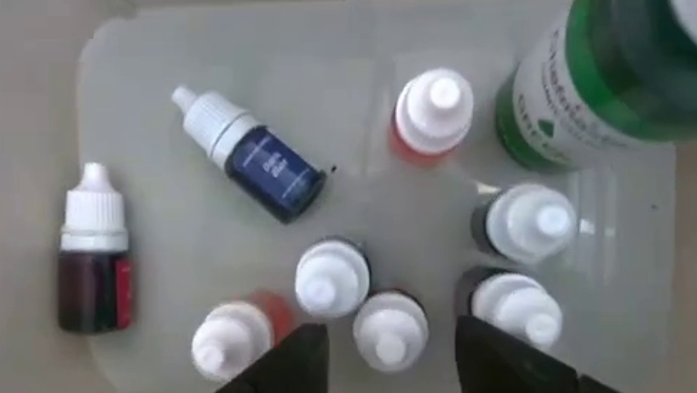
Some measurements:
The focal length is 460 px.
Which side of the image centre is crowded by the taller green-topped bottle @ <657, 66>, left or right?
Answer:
right
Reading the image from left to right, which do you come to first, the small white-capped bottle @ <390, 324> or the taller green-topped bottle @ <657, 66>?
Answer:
the small white-capped bottle
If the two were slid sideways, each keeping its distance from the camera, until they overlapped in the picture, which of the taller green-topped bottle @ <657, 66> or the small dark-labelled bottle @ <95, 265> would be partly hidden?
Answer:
the small dark-labelled bottle
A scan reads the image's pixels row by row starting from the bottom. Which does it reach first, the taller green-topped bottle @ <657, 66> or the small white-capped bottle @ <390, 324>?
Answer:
the small white-capped bottle
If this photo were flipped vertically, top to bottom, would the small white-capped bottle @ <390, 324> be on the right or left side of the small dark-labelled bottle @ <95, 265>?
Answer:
right
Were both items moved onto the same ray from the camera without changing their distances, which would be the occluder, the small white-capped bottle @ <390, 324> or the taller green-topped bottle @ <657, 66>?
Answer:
the taller green-topped bottle
